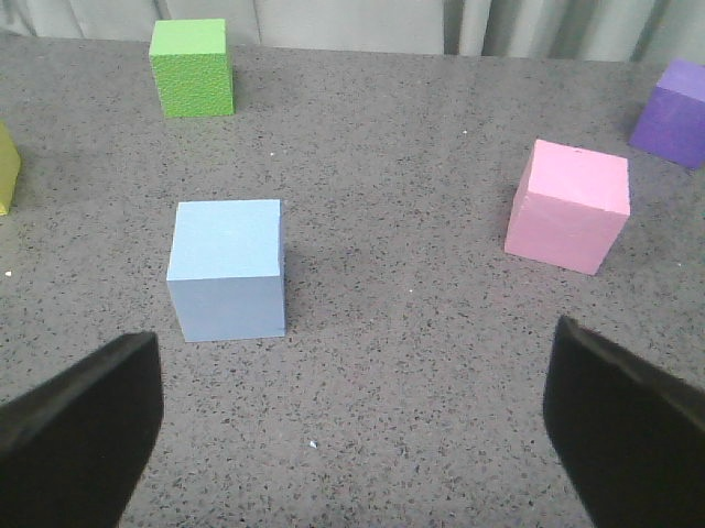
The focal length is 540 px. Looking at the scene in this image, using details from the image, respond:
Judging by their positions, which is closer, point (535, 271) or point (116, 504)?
point (116, 504)

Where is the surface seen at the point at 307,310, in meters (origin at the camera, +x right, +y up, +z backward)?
(-0.029, -0.046, -0.348)

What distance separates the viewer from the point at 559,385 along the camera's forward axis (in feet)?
0.313

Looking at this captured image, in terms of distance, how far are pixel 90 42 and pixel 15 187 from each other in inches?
9.07

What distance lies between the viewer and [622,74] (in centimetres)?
57.1

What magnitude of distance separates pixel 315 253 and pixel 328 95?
20.6 centimetres

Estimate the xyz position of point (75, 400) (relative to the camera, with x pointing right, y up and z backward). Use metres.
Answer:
(-0.037, -0.021, -0.072)

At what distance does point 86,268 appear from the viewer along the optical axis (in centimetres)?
36.5

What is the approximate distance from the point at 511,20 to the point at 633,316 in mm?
370

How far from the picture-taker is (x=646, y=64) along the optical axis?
23.16 inches

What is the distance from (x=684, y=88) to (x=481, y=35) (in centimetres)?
21.8

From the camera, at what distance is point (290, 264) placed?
375 mm

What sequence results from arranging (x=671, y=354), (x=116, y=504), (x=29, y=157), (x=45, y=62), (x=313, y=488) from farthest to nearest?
(x=45, y=62), (x=29, y=157), (x=671, y=354), (x=313, y=488), (x=116, y=504)

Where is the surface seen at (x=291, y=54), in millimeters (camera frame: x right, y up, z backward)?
(-66, 196, -573)

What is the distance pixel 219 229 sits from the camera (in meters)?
0.311

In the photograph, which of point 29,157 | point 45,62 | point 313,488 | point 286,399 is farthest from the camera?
point 45,62

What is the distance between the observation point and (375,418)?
0.301m

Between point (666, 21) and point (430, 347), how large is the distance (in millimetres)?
504

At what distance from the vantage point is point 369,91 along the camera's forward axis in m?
0.531

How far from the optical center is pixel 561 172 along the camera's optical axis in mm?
360

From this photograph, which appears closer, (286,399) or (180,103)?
(286,399)

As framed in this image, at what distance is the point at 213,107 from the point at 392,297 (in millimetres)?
252

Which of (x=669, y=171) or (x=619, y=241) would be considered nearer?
(x=619, y=241)
